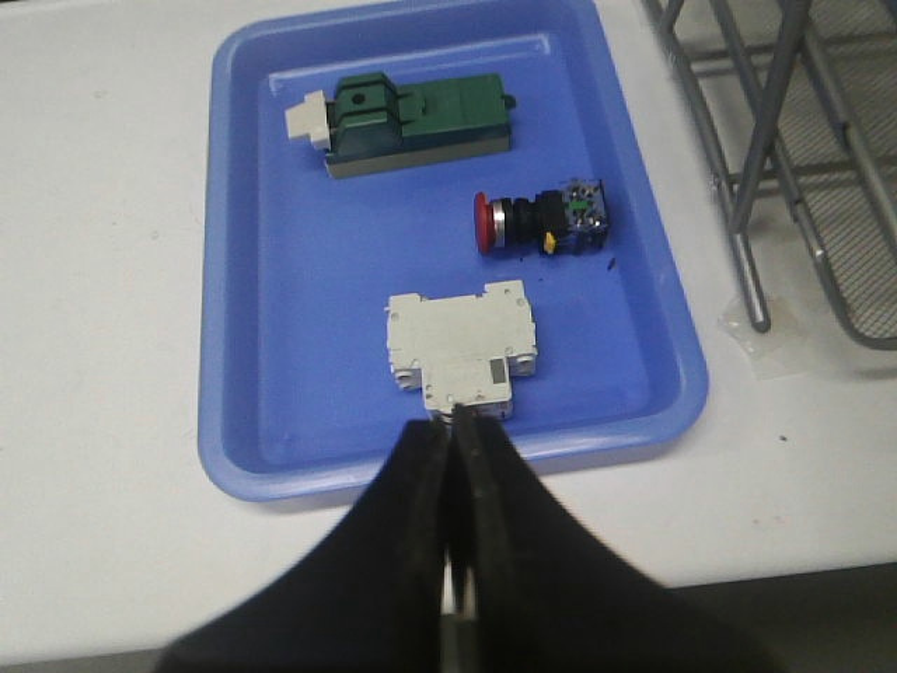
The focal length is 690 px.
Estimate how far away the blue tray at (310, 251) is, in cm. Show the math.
Physical size: about 26.1 cm
Edges: (204, 269), (654, 203)
Apparent size = sqrt((654 - 204)^2 + (269 - 203)^2) = 455 px
Depth = focal length * physical size / apparent size = 690 * 26.1 / 455 = 39.6 cm
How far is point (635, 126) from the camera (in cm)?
45.9
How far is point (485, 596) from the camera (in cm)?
7.5
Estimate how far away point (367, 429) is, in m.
0.379
